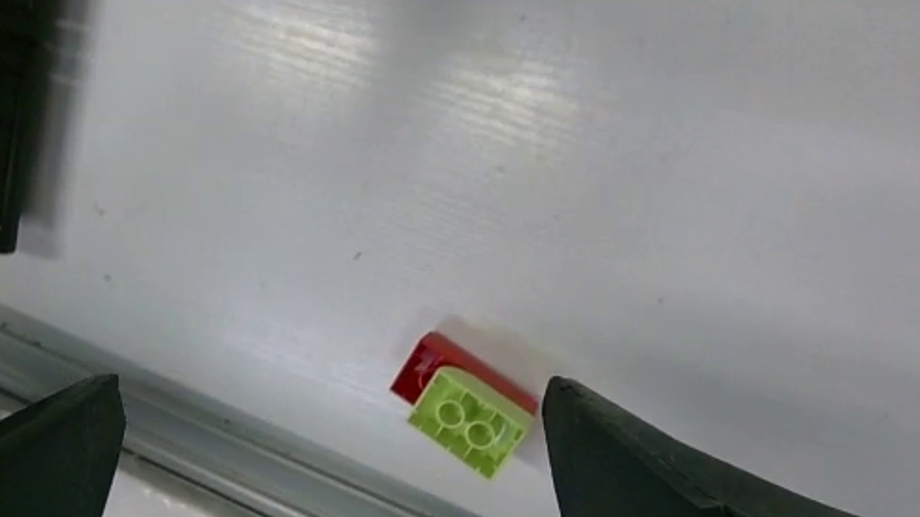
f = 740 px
> What gripper opening do I need for the lime-on-red lego @ column 471, row 414, in centimetres? Number only.
4.9
